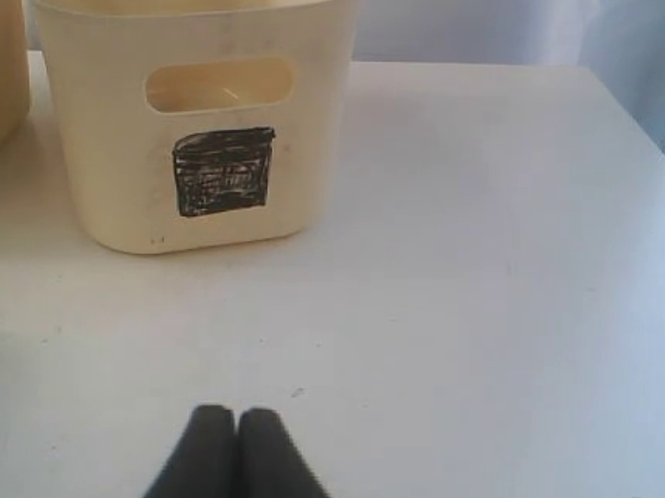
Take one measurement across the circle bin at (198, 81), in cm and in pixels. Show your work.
True span: about 15.4 cm
Edges: (51, 84), (344, 84)
Span in the image = 344 - 51 = 293 px
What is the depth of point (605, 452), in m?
0.331
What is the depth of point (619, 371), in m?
0.371
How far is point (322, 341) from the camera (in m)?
0.392
